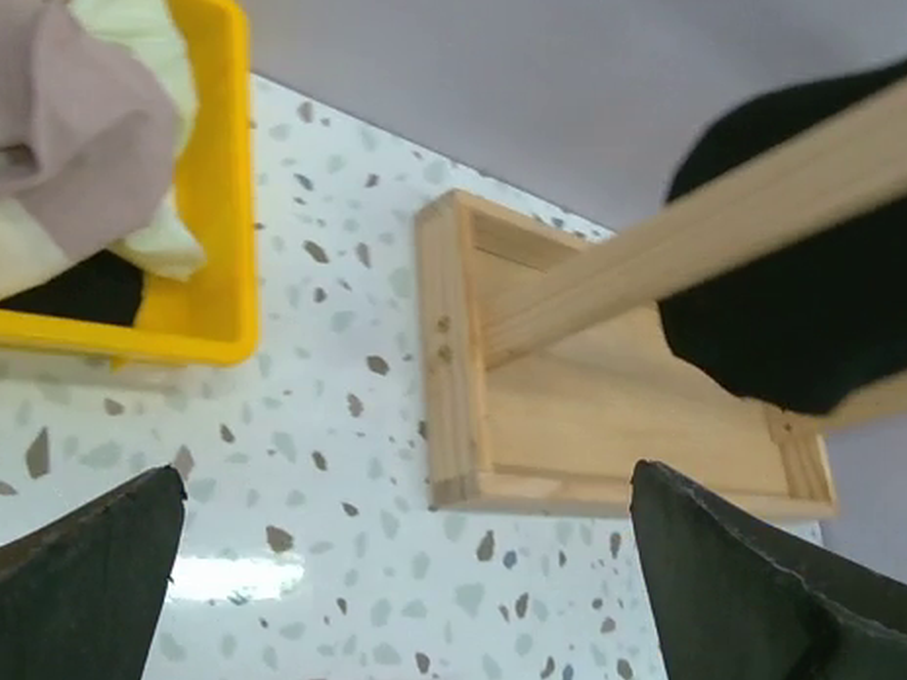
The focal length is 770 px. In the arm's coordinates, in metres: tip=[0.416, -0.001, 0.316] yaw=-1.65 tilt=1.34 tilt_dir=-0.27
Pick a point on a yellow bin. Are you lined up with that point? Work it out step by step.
Yellow bin: at (206, 319)
Going straight down, the gripper lands at: (22, 603)
Gap right in the picture ≈ 0.057 m
Gap up in the picture ≈ 0.156 m
Picture right, in the arm's axes = (cos(yaw), sin(yaw)) = (cos(-1.65), sin(-1.65)) = (-0.079, -0.997)
Picture up, in the arm's axes = (-sin(yaw), cos(yaw)) = (0.997, -0.079)
Move = gap right × picture right + gap up × picture up = 0.057 × (-0.079, -0.997) + 0.156 × (0.997, -0.079) = (0.151, -0.069) m
Target = tip + move = (0.416, -0.001) + (0.151, -0.069) = (0.567, -0.070) m
Distance to move = √(0.151² + (-0.069)²) = 0.166 m
Lined up (within 0.02 m)? 0.166 ≥ 0.02, so no
